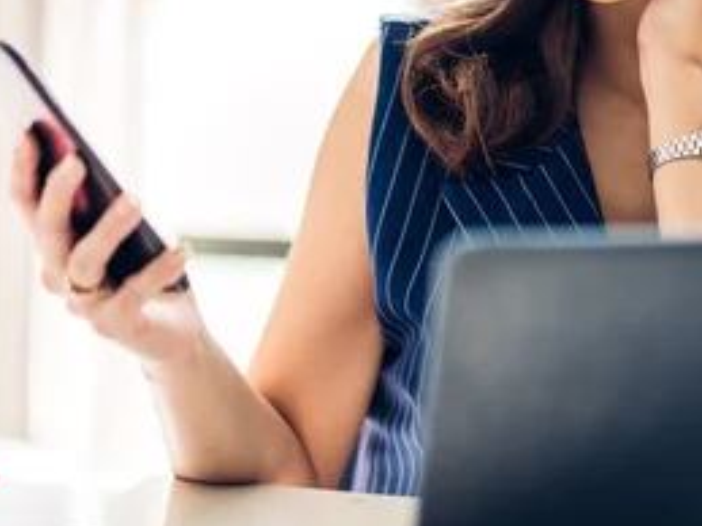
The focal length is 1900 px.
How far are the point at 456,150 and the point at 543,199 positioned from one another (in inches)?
3.1

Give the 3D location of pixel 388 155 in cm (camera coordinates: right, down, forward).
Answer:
(3, -8, 149)

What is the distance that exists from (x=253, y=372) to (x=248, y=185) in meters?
1.56

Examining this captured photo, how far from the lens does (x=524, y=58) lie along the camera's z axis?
152 cm

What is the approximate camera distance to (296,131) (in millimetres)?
2939

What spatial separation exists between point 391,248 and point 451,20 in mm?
199

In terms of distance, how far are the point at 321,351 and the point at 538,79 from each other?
28cm

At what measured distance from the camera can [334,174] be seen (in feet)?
4.96

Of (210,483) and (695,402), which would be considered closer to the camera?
(695,402)

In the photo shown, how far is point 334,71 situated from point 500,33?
4.48 ft

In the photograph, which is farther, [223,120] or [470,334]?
[223,120]

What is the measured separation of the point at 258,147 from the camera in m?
2.97

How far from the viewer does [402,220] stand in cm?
147

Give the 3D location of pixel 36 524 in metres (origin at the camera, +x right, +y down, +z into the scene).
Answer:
(-0.17, 0.14, 1.05)

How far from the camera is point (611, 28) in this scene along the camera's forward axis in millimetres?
1529

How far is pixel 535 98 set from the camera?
1490 mm

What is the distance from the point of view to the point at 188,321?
47.9 inches

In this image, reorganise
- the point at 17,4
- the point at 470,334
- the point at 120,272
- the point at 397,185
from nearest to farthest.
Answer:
the point at 470,334 < the point at 120,272 < the point at 397,185 < the point at 17,4

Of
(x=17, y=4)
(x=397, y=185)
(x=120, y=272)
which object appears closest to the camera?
(x=120, y=272)

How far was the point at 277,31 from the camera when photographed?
290 cm

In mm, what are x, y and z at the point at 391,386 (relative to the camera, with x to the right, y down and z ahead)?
(32, 96, 1483)

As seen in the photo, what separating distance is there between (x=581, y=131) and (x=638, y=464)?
85 centimetres

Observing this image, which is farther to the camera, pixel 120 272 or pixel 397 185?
pixel 397 185
